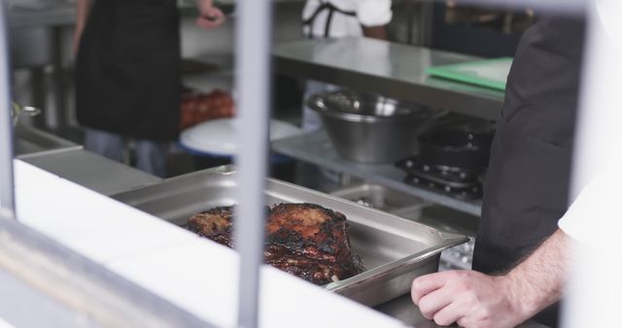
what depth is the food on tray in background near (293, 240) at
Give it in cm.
192.3 cm
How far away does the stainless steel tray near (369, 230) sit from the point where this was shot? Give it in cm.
199.9 cm
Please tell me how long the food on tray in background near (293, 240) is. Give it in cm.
25.4 cm
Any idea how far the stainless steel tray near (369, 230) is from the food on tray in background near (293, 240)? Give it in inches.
5.5 in
